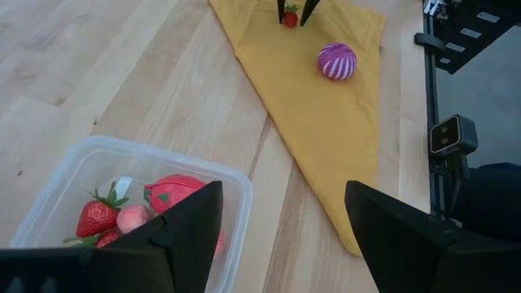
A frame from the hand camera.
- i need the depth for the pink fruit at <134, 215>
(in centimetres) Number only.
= 23.5
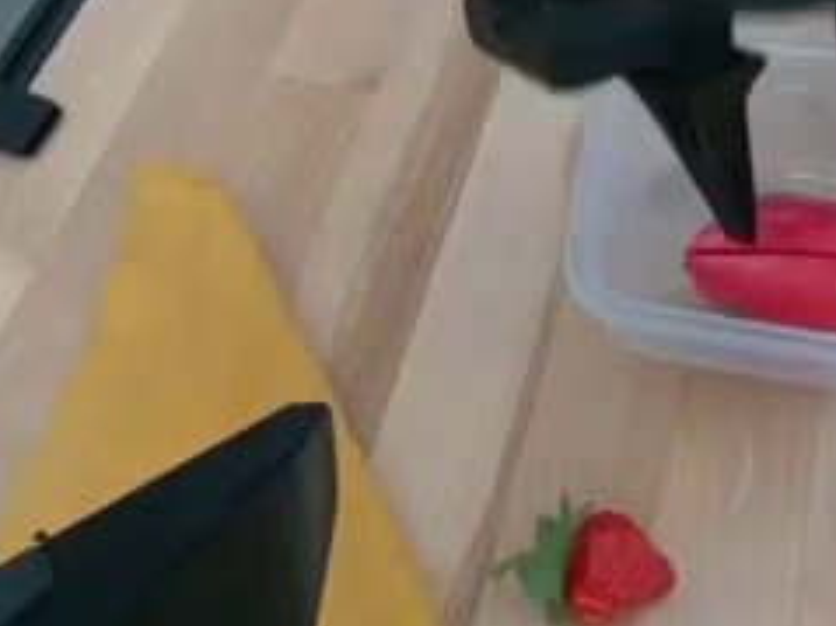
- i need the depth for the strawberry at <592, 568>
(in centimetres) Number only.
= 31.9
